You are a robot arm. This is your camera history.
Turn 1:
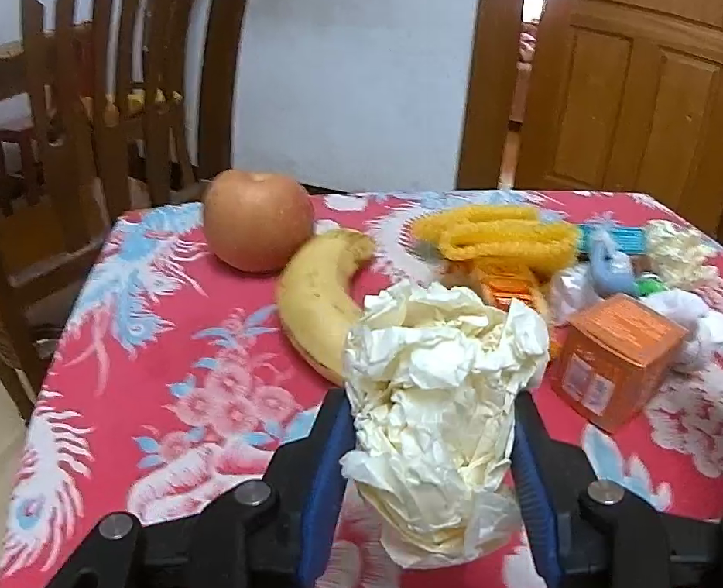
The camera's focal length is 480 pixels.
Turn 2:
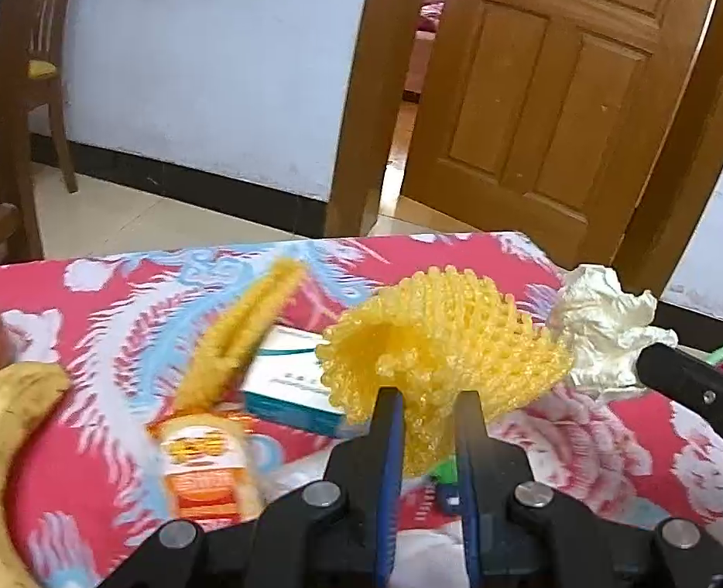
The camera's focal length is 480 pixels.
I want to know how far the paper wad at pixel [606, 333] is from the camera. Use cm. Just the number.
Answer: 18.9
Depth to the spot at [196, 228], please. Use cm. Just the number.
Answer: 139.2
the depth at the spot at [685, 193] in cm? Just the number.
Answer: 100.7
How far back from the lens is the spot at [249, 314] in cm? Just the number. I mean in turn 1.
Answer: 27.8
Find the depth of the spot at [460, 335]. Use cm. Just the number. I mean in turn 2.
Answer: 13.8
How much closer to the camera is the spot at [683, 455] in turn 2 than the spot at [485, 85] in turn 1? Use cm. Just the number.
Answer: 97.0
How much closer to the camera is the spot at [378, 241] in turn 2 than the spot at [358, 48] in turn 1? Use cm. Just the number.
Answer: 92.7
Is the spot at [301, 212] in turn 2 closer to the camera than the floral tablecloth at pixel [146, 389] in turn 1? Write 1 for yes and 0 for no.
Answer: 0
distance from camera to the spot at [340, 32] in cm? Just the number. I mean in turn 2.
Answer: 106.0
